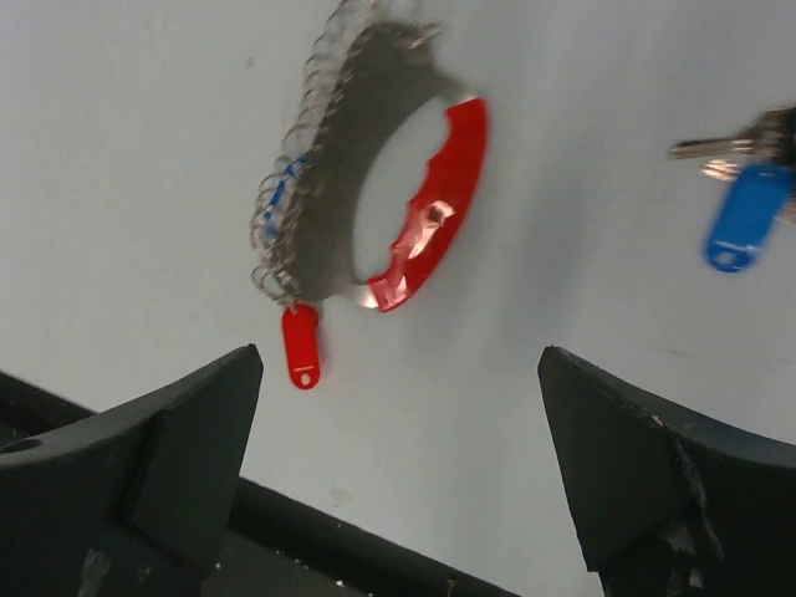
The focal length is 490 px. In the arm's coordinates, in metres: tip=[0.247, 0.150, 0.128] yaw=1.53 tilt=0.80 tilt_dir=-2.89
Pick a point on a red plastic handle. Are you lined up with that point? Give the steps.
Red plastic handle: pixel (440, 204)
Going straight down, the gripper lands at: (462, 306)
Gap right in the picture ≈ -0.011 m
Gap up in the picture ≈ 0.053 m
Picture right, in the arm's axes = (cos(yaw), sin(yaw)) = (cos(1.53), sin(1.53)) = (0.041, 0.999)
Picture up, in the arm's axes = (-sin(yaw), cos(yaw)) = (-0.999, 0.041)
Move = gap right × picture right + gap up × picture up = -0.011 × (0.041, 0.999) + 0.053 × (-0.999, 0.041) = (-0.053, -0.009) m
Target = tip + move = (0.247, 0.150) + (-0.053, -0.009) = (0.194, 0.141) m
Length of the move = √((-0.053)² + (-0.009)²) = 0.054 m
Lined up (within 0.02 m)? 0.054 ≥ 0.02, so no
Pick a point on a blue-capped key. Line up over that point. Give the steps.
Blue-capped key: pixel (761, 192)
Going straight down, the gripper lands at: (462, 306)
Gap right in the picture ≈ 0.131 m
Gap up in the picture ≈ 0.055 m
Picture right, in the arm's axes = (cos(yaw), sin(yaw)) = (cos(1.53), sin(1.53)) = (0.041, 0.999)
Picture up, in the arm's axes = (-sin(yaw), cos(yaw)) = (-0.999, 0.041)
Move = gap right × picture right + gap up × picture up = 0.131 × (0.041, 0.999) + 0.055 × (-0.999, 0.041) = (-0.050, 0.133) m
Target = tip + move = (0.247, 0.150) + (-0.050, 0.133) = (0.197, 0.283) m
Length of the move = √((-0.050)² + 0.133²) = 0.142 m
Already lined up (within 0.02 m)? 0.142 ≥ 0.02, so no
